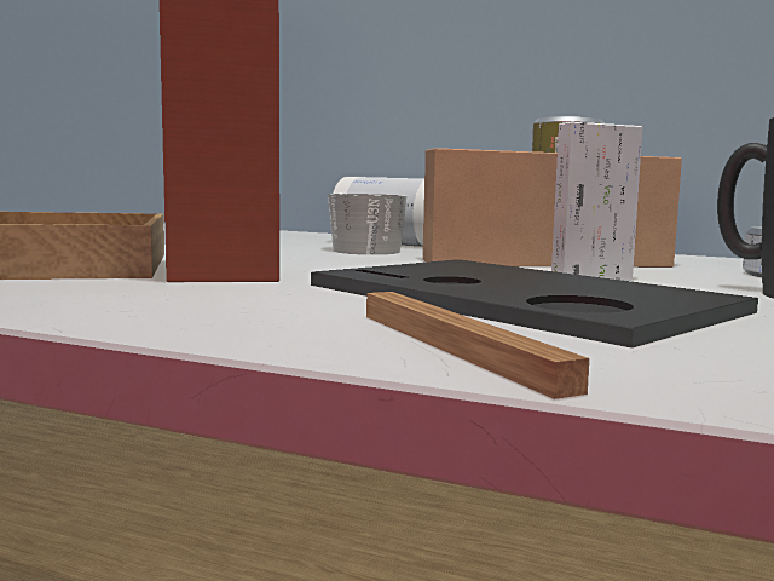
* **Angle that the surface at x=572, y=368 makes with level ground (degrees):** 90
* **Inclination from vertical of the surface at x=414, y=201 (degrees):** 21
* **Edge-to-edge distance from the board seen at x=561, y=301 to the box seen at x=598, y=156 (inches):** 0.5
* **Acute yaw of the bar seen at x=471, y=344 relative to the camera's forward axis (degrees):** 25
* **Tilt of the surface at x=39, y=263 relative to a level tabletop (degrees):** 90
